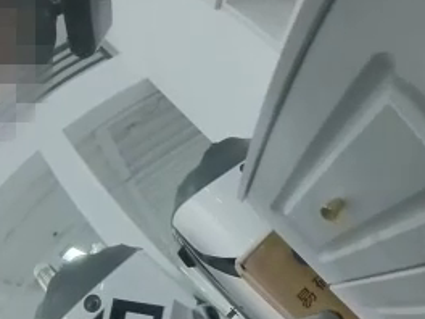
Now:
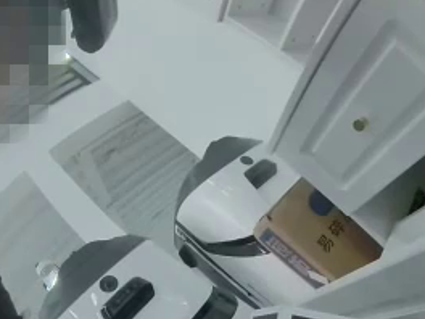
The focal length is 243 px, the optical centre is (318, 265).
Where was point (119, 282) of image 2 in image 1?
[102, 303]
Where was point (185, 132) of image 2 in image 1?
[200, 117]
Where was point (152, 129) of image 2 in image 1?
[173, 105]
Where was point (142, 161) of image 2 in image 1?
[163, 136]
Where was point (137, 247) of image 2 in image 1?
[126, 260]
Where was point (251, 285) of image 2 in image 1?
[243, 302]
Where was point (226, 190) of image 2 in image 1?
[221, 200]
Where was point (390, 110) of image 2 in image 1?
[377, 198]
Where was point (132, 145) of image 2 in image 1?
[153, 120]
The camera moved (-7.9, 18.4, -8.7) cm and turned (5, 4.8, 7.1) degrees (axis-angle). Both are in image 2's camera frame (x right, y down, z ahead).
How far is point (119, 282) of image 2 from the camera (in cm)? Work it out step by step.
Same point in image 1: (102, 303)
Lens distortion: too large to triangulate
Estimated depth ≈ 58.6 cm
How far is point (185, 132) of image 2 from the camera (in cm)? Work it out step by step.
Same point in image 1: (200, 117)
Lens distortion: too large to triangulate
Estimated depth ≈ 148.8 cm
